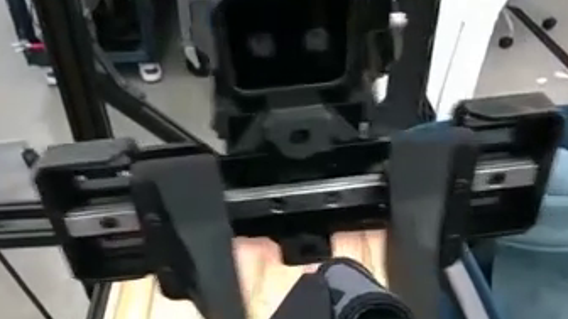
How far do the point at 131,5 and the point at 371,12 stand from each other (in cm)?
256.9

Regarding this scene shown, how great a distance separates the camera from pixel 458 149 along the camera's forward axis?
0.582ft

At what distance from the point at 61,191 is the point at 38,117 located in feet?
7.555

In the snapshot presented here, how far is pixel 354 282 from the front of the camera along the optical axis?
0.330 feet

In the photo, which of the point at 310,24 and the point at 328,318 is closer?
the point at 328,318

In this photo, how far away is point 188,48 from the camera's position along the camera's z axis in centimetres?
252.8

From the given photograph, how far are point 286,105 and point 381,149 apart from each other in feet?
0.121

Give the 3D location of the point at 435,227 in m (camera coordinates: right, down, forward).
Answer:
(0.045, 0.021, 0.163)

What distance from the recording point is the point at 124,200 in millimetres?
197

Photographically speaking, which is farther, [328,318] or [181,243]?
[181,243]

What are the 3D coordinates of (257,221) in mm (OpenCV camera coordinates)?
(-9, 23, 196)

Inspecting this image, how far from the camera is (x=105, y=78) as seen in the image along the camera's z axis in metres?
0.573

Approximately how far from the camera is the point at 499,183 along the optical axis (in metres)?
0.204

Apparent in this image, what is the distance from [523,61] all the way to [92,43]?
2532 mm

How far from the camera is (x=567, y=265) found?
1.358 ft

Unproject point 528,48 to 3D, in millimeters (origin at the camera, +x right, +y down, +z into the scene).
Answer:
(1222, -552, 2791)

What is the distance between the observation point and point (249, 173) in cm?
19.2

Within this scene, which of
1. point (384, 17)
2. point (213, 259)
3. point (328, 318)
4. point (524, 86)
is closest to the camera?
point (328, 318)

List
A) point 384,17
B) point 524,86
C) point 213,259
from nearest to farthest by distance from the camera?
point 213,259 < point 384,17 < point 524,86

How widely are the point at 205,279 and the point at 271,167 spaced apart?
0.163 feet

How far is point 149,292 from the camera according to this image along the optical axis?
0.629 meters

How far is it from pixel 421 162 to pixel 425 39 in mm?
448
